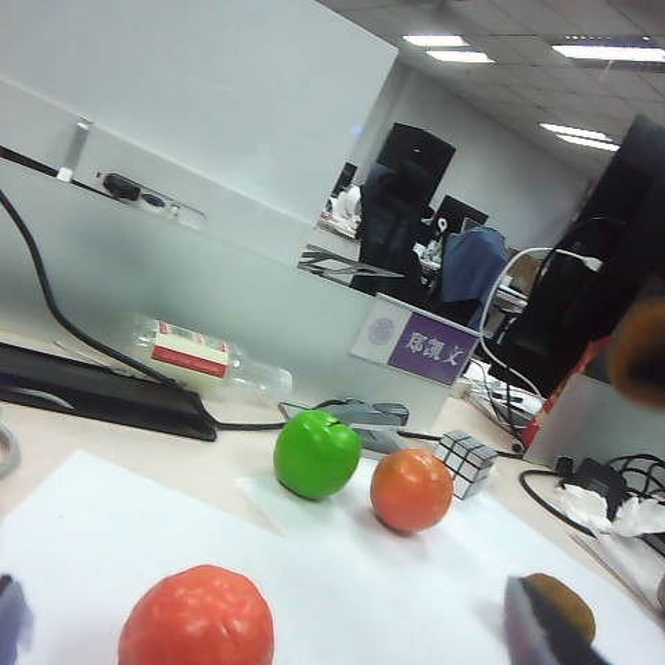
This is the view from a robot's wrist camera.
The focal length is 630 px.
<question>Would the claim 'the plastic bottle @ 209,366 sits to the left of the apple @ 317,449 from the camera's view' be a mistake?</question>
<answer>no</answer>
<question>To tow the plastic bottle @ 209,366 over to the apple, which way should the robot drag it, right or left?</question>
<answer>right</answer>
